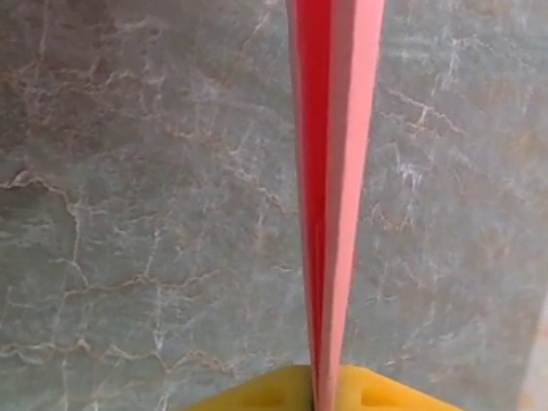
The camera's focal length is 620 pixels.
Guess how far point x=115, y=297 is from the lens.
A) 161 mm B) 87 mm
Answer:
A
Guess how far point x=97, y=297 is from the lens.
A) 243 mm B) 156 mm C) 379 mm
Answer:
B
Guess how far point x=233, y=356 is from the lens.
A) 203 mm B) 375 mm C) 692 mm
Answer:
A
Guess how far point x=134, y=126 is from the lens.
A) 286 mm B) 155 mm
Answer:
B
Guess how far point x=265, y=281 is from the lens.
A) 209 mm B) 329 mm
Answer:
A
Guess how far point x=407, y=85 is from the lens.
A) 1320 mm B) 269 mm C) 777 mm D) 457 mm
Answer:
B
